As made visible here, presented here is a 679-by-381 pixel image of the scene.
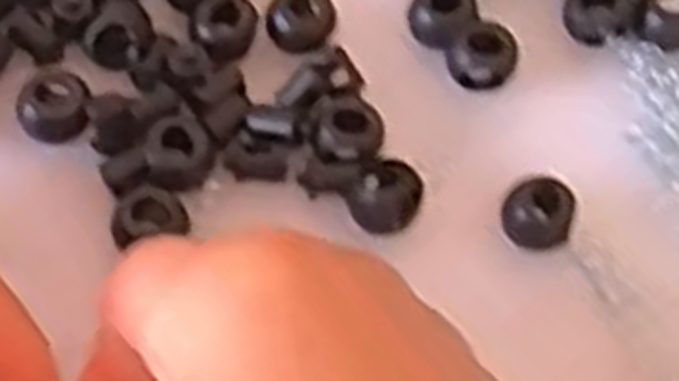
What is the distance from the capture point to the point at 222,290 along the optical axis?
0.219 m

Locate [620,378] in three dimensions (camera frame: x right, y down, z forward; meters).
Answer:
(0.062, 0.041, 0.314)

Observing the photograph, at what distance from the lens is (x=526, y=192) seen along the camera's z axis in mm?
325

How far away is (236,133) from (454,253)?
0.191 ft

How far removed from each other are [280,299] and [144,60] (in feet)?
0.429

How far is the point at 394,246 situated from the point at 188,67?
2.56 inches

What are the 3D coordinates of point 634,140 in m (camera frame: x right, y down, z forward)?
(0.071, -0.012, 0.343)

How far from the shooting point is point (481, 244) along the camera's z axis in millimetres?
325

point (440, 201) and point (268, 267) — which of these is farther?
point (440, 201)

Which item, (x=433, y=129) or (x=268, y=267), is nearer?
(x=268, y=267)

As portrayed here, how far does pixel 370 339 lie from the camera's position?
0.215m

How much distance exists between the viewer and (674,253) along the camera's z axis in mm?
331

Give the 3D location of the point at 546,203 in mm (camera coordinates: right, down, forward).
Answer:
(47, 3, 324)

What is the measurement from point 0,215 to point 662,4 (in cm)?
17.5

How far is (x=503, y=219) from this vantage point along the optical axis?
0.326 meters

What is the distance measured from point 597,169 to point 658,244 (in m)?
0.023

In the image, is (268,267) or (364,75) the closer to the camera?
(268,267)

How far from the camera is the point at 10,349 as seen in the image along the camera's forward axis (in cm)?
26.9

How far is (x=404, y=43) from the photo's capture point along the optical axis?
35.2 centimetres

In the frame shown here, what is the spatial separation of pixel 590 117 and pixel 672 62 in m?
0.028

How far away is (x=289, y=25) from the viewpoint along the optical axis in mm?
344
